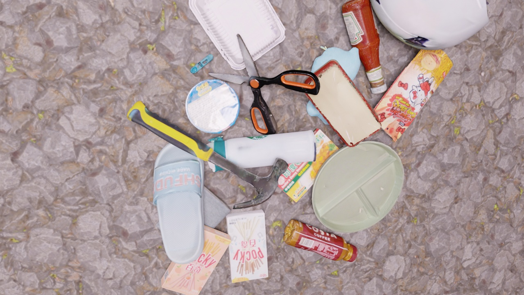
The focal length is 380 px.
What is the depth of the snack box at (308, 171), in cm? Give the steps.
Opposite edges: (328, 137), (286, 194)
Actual size: about 15.8 cm
Apparent size = sqrt((328 - 286)^2 + (194 - 137)^2) = 71 px
Depth = focal length * actual size / apparent size = 380 * 15.8 / 71 = 84.6 cm
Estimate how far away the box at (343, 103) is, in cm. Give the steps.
Opposite edges: (316, 70), (367, 137)
Actual size: about 17.1 cm
Apparent size = sqrt((367 - 316)^2 + (137 - 70)^2) = 84 px
Depth = focal length * actual size / apparent size = 380 * 17.1 / 84 = 77.4 cm
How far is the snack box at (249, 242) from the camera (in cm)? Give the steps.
Opposite edges: (244, 212), (250, 280)
Actual size: about 15.4 cm
Apparent size = sqrt((250 - 244)^2 + (280 - 212)^2) = 68 px
Depth = focal length * actual size / apparent size = 380 * 15.4 / 68 = 86.1 cm
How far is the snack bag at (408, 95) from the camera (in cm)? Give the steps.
Opposite edges: (441, 50), (382, 129)
Actual size: about 22.1 cm
Apparent size = sqrt((441 - 382)^2 + (129 - 50)^2) = 99 px
Depth = focal length * actual size / apparent size = 380 * 22.1 / 99 = 84.8 cm
